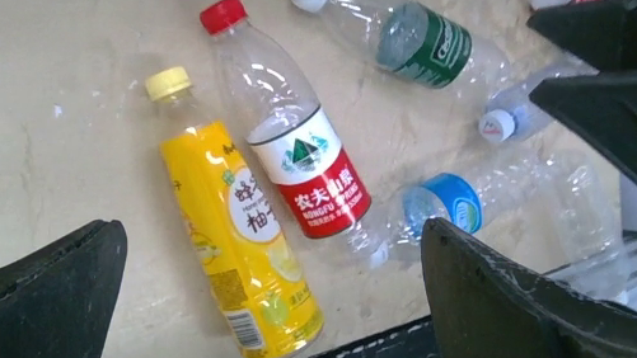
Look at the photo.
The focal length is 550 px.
For the fingers to line up with the yellow bottle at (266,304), the hand should shift 0.015 meters left.
The along-axis distance from the fingertips to the red-and-white label at (308,165) works out to 0.172 meters.
The lateral shift required before the jaws line up with the red-and-white label at (308,165) is 0.014 meters right.
